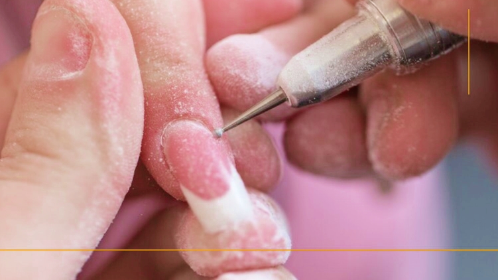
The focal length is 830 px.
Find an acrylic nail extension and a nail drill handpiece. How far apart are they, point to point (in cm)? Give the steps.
Acrylic nail extension: at (205, 174), depth ≈ 15.6 cm
Nail drill handpiece: at (356, 54), depth ≈ 16.6 cm
Gap across the image ≈ 3.8 cm
Depth gap = 16.6 − 15.6 = 1.0 cm
Distance = √(gap across the image² + depth gap²) = √(3.8² + 1.0²) = 3.9 cm
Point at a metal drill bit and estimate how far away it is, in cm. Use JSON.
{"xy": [255, 111], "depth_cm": 17.1}
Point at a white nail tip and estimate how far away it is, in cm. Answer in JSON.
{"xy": [222, 206], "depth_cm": 15.5}
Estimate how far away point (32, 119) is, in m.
0.160
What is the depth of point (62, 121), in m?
0.156
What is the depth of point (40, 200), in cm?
15.3
